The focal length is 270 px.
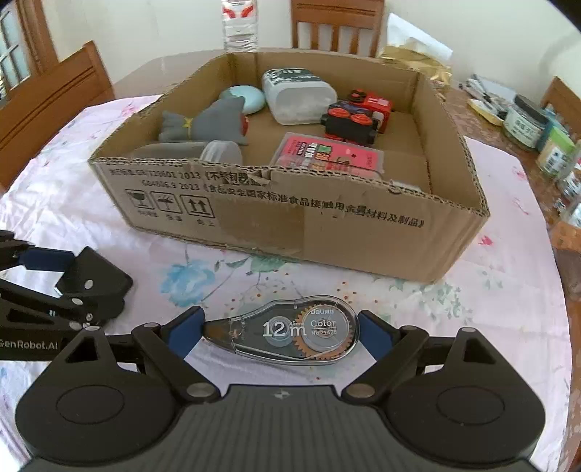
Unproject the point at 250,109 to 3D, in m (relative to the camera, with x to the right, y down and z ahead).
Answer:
(-0.034, -0.150, 0.263)

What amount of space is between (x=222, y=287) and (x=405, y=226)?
12.0cm

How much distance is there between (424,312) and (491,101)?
1.653 ft

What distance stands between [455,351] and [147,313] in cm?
17.6

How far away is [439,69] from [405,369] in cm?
46.3

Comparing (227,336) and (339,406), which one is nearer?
(339,406)

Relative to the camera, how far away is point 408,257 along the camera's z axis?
0.146m

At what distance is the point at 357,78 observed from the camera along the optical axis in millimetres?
271

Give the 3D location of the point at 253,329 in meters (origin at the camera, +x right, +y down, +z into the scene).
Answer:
(-0.014, 0.040, 0.131)

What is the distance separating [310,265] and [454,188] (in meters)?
0.112

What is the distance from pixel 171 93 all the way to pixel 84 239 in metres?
0.159

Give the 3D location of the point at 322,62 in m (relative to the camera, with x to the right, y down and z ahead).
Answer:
(0.050, -0.224, 0.266)

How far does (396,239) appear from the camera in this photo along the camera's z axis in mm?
137

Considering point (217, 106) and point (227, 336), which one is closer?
point (227, 336)

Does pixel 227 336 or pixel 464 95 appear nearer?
pixel 227 336

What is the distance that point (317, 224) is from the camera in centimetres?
14.4

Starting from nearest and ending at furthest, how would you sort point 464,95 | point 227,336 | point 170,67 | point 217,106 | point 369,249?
point 227,336
point 369,249
point 217,106
point 464,95
point 170,67

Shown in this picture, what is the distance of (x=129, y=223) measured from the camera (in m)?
0.199

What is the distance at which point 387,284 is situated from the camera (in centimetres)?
17.1

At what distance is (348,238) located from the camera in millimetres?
147

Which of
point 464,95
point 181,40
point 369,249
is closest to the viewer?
point 369,249

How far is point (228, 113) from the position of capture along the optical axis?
19.9cm

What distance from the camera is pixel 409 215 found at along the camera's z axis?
119mm
